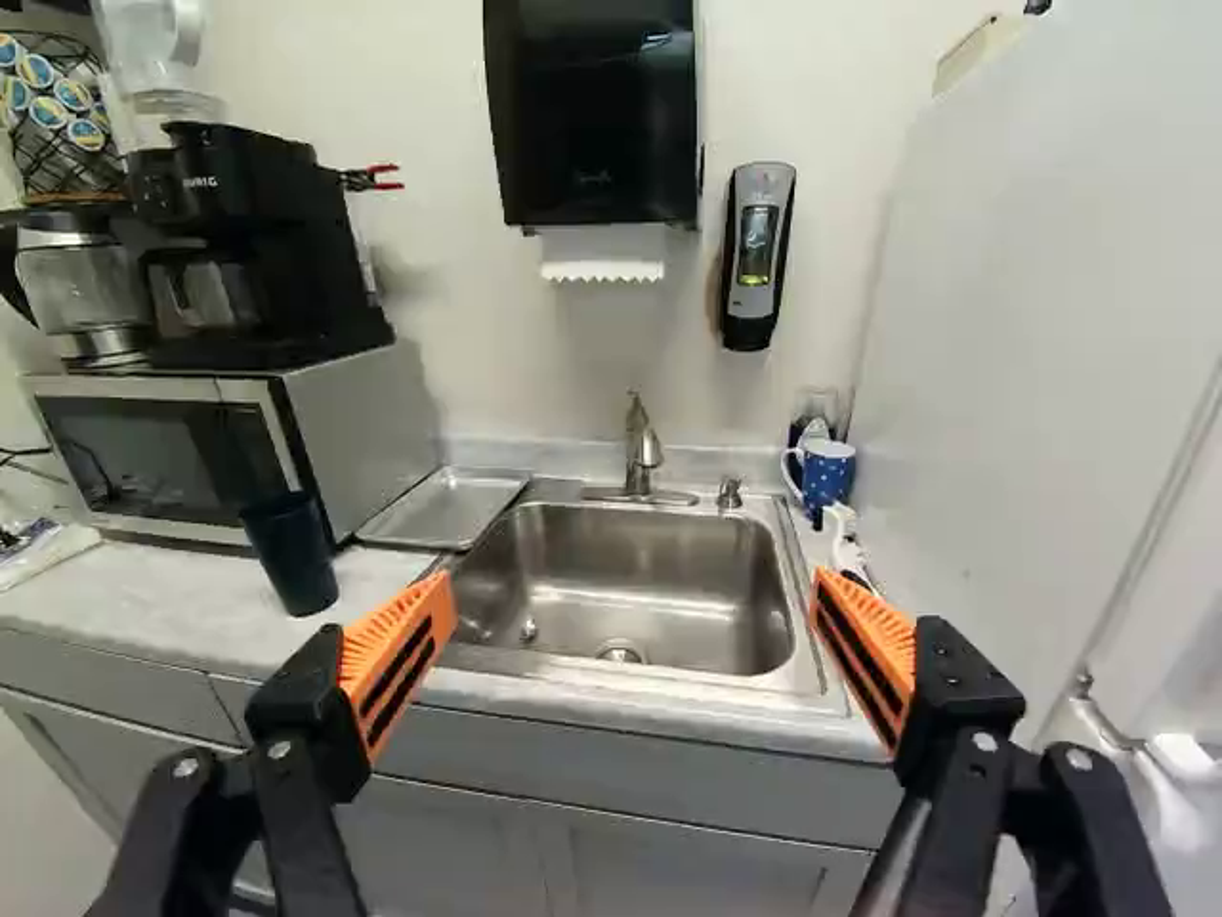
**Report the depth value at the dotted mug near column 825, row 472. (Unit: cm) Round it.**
~81 centimeters

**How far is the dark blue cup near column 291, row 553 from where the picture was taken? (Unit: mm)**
~601 millimeters

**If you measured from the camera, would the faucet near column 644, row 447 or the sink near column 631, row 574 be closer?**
the faucet

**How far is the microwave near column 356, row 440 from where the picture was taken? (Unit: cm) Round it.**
~79 centimeters

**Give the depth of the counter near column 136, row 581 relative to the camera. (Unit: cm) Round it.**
~72 centimeters

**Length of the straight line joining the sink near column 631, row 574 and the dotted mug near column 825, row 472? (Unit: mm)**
~436 millimeters

